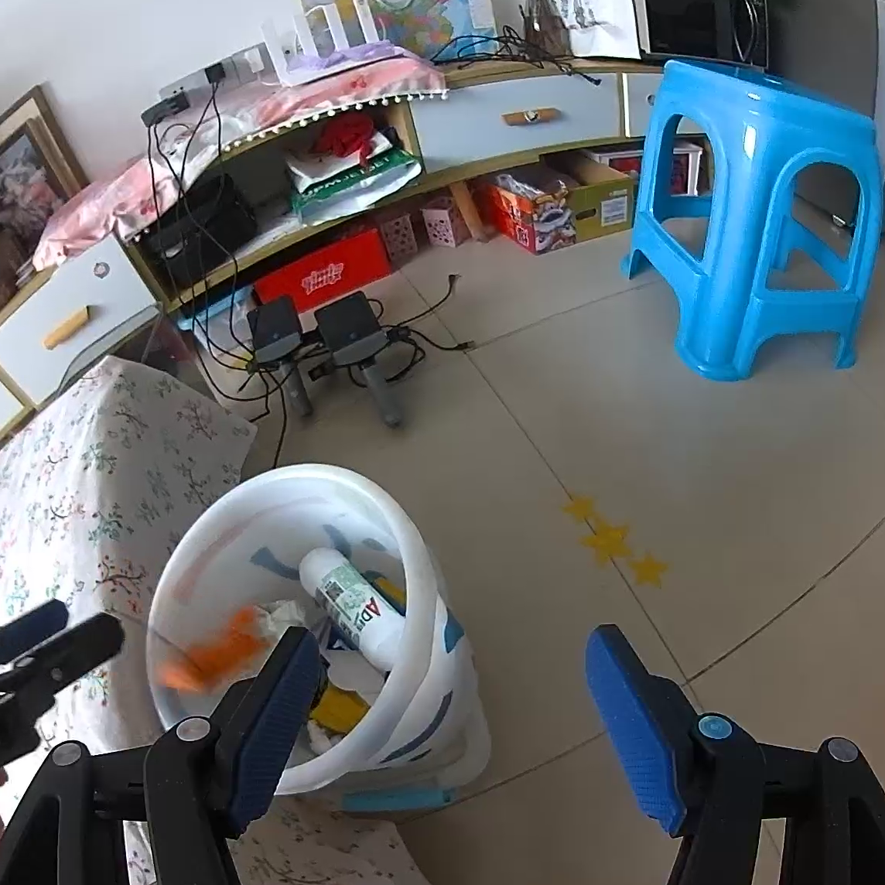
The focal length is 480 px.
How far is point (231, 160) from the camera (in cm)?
67.9
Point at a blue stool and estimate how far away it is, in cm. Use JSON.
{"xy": [728, 289], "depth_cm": 53.3}
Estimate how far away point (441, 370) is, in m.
0.746
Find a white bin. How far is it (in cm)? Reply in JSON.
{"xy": [432, 719], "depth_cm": 26.6}
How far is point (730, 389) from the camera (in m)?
0.626
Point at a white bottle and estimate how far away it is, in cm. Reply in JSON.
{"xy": [336, 586], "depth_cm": 31.3}
